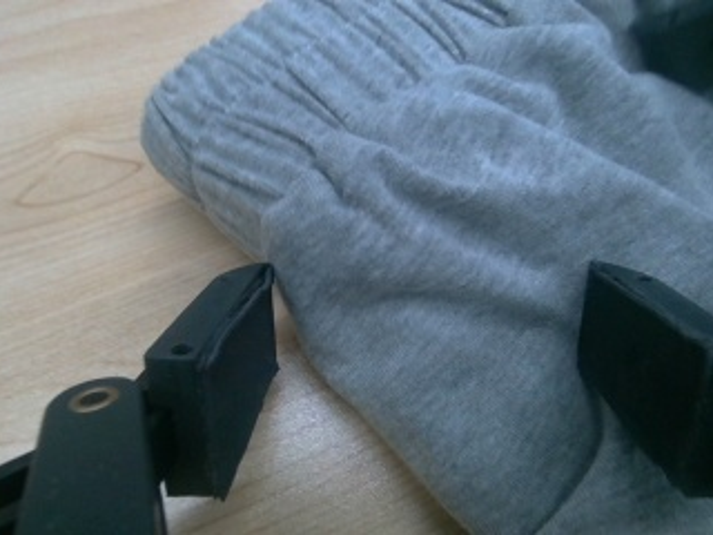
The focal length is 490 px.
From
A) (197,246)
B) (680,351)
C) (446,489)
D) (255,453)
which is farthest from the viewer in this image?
(197,246)

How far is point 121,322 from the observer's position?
0.115 meters

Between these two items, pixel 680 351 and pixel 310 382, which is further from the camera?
pixel 310 382

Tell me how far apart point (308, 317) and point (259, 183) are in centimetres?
2.7

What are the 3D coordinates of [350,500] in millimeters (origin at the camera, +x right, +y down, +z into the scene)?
(-1, 49, 102)

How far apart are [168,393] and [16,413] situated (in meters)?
0.061

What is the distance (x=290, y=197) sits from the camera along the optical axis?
0.090m

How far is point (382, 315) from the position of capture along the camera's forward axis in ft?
0.286

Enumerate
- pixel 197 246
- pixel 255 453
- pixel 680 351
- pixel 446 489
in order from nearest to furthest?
pixel 680 351 → pixel 446 489 → pixel 255 453 → pixel 197 246

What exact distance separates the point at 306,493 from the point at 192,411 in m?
0.047

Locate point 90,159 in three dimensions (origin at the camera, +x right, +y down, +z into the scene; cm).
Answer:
(-7.2, -2.9, 13.4)

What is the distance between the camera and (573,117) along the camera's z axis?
0.095 m

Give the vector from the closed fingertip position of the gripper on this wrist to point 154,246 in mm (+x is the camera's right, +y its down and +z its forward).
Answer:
(-65, -13, 11)

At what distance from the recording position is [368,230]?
0.085 meters

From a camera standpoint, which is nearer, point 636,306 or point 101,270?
point 636,306

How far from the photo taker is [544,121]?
9.1cm

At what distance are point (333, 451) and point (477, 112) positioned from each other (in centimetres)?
7.6

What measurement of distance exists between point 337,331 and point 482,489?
37 mm

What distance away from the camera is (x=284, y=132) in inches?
3.57

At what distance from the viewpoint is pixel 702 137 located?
10.4 cm

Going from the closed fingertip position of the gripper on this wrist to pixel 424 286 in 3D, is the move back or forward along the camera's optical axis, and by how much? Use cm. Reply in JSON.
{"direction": "back", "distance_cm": 2.9}

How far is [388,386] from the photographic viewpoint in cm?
8.7

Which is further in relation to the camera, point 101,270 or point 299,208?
point 101,270

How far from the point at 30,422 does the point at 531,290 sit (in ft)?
0.343

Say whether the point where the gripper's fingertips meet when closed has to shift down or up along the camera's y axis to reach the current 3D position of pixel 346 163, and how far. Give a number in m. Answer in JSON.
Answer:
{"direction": "up", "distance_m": 0.026}

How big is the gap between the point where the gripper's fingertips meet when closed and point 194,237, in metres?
0.060

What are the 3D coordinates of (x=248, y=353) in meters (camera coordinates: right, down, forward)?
(-0.018, 0.014, 0.081)
